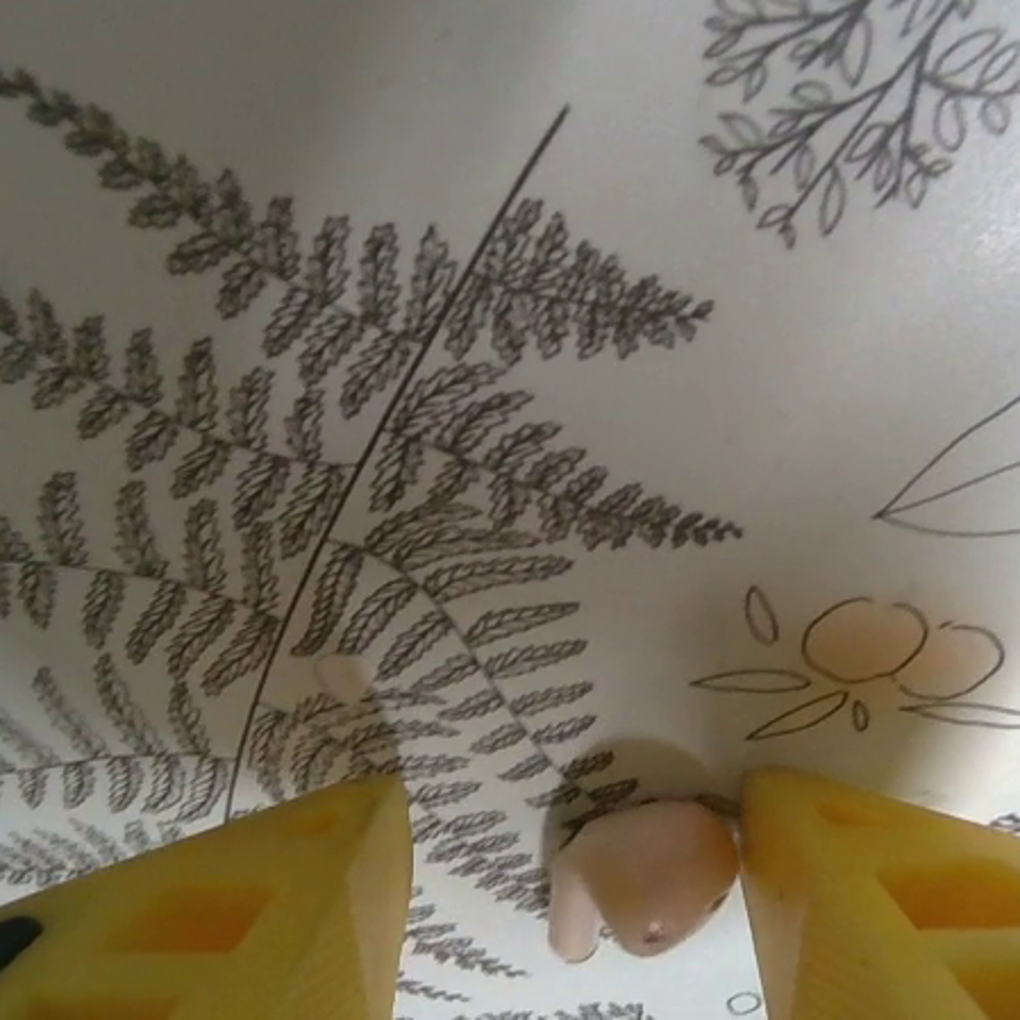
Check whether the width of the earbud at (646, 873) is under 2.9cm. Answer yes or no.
Yes.

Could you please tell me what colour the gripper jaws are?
The gripper jaws are yellow.

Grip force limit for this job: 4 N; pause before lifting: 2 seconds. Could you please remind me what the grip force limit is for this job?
4 N

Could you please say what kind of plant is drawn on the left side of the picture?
It is a drawing of a fern.

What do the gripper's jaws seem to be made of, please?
Plastic, it seems

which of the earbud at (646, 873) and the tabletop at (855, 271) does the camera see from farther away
The earbud.

